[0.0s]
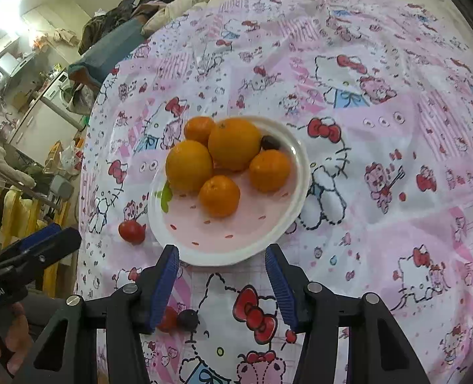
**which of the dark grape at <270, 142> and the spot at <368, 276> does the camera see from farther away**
dark grape at <270, 142>

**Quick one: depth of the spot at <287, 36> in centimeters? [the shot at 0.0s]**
31.3

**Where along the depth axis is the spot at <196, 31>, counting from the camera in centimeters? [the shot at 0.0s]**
46.3

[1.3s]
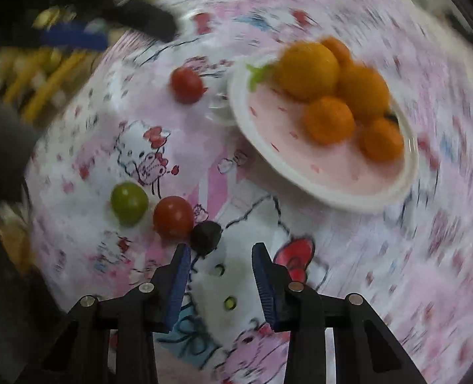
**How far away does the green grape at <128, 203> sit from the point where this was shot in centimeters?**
13.1

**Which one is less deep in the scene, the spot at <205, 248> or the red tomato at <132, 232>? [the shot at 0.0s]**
spot at <205, 248>

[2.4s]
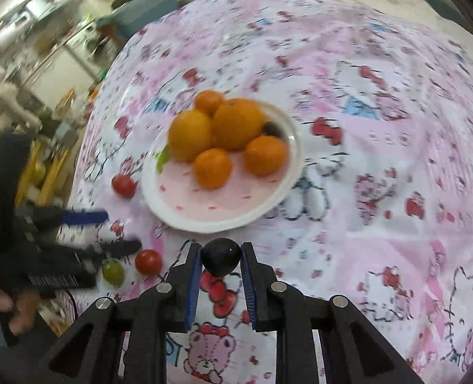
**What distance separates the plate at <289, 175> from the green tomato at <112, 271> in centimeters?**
22.6

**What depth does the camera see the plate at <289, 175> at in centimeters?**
19.8

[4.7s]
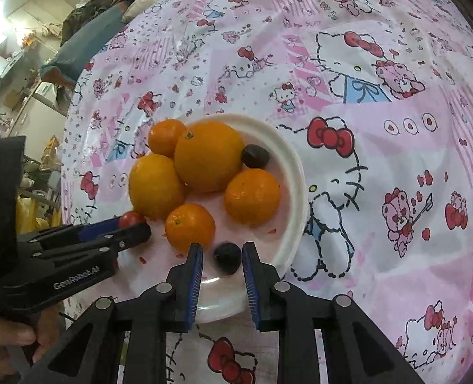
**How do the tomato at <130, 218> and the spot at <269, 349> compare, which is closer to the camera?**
spot at <269, 349>

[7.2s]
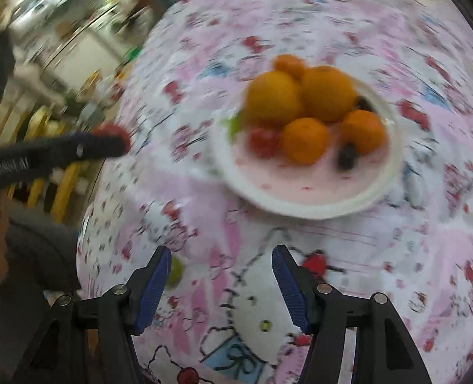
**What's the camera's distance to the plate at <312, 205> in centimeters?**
15.4

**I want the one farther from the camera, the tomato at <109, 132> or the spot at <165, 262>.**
tomato at <109, 132>

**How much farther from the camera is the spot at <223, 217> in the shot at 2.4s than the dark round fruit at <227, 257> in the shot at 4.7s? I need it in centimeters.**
6.6

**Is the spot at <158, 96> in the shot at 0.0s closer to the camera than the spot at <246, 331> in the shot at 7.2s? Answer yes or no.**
No.

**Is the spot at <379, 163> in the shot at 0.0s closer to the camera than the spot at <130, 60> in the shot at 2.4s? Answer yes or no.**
Yes.

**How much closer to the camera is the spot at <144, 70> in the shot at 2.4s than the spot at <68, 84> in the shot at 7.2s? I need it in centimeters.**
99.8

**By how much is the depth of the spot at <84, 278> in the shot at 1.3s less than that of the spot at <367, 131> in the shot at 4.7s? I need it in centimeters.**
2.1

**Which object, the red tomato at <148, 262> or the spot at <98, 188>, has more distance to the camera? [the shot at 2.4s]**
spot at <98, 188>

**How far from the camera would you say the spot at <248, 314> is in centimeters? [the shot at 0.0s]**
16.8

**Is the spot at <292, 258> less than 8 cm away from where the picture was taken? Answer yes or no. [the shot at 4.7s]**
No.

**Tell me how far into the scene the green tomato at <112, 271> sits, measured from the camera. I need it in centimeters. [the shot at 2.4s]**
19.6

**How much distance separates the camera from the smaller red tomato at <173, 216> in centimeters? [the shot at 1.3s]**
13.0

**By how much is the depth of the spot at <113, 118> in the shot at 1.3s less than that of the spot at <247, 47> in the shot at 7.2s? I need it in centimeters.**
11.2

